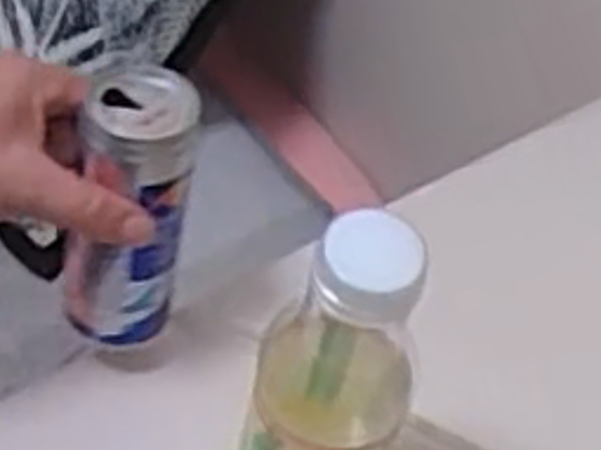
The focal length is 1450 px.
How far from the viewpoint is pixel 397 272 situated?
52.6 centimetres

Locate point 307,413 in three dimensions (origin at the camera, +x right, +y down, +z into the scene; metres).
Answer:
(0.003, 0.078, 0.604)

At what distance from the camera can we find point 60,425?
68.8 cm

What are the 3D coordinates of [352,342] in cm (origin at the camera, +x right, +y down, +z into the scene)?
(2.1, 4.8, 59.8)

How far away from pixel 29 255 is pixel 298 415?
1.355ft

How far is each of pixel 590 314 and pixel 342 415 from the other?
29.8 centimetres

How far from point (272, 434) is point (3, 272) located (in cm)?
40.2

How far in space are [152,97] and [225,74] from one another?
21.78 inches

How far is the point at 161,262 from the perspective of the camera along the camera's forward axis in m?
0.66

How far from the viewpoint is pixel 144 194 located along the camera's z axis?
0.62m

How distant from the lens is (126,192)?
2.038 ft

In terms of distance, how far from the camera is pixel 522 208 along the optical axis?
848 millimetres

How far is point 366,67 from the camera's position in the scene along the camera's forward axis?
115.7 cm

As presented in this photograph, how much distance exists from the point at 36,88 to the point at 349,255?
0.582 ft

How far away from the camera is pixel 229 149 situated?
107.3 centimetres

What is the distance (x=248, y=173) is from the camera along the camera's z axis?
42.41 inches

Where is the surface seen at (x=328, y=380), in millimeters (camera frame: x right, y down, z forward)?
(11, 64, 602)

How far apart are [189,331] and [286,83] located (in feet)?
1.58
